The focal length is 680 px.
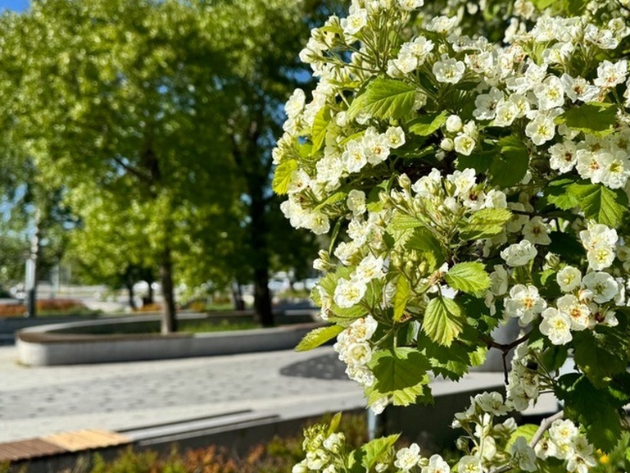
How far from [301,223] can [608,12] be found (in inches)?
63.0

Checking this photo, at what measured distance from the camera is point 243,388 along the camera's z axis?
10903 millimetres

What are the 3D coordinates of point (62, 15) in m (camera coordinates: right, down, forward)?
(-5.86, -5.16, 16.92)

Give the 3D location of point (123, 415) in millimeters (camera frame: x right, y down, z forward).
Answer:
(-2419, 2278, 8931)

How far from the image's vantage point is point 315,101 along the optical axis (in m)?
1.88

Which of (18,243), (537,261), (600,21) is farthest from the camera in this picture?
(18,243)

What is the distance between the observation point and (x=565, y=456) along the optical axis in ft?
5.87

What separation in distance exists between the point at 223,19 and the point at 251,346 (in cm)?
763

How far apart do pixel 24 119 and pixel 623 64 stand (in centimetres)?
1626

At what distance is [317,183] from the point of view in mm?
1765

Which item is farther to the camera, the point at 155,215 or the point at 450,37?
the point at 155,215

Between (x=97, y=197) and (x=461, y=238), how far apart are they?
15308 millimetres

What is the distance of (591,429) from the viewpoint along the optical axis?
4.99 feet

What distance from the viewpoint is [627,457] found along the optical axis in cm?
210

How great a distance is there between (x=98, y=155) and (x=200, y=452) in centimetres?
1197

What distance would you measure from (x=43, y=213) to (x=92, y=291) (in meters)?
42.0

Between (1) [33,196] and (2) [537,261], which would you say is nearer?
(2) [537,261]

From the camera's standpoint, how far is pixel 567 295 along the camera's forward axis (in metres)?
1.43

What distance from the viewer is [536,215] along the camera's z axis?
1.73m

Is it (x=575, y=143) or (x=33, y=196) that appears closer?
(x=575, y=143)

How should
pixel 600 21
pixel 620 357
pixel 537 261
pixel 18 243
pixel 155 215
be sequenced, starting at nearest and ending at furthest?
pixel 620 357
pixel 537 261
pixel 600 21
pixel 155 215
pixel 18 243

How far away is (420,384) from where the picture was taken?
4.70 ft

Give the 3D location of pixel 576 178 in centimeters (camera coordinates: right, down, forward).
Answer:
(63, -14, 160)
